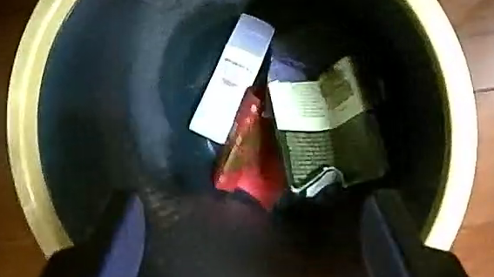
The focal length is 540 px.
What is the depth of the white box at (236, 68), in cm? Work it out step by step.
Real size ≈ 11.3 cm
Edge pixels: (204, 137), (260, 20)
Apparent size = √((260 - 204)² + (137 - 20)²) = 130 px
Distance = focal length · real size / apparent size = 540 · 11.3 / 130 = 46.9 cm
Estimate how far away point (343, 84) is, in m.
0.408
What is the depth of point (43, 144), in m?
0.286
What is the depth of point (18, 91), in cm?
27.3
